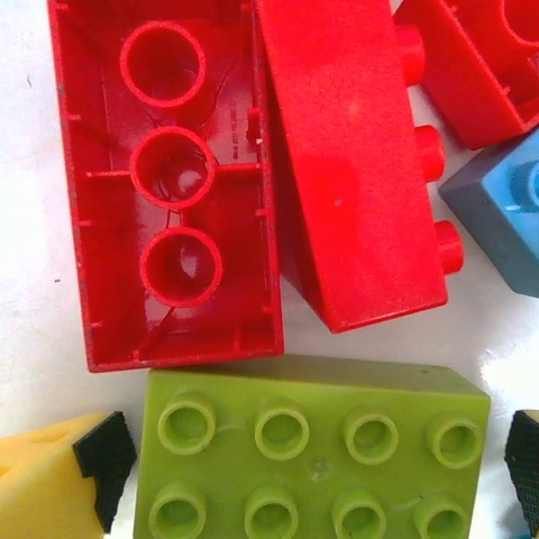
Question: Before grasping the lime green brick near (312, 432), what lateral and vertical alignment move is needed (inches)?
Answer: left by 0.0 in / up by 0.5 in

